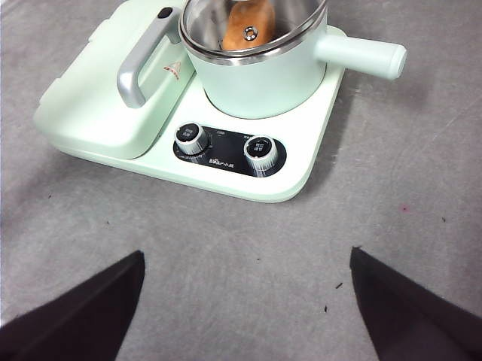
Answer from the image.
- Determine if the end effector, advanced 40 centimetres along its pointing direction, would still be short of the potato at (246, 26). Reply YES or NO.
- NO
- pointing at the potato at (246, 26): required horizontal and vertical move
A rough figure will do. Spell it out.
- left by zero centimetres; up by nine centimetres
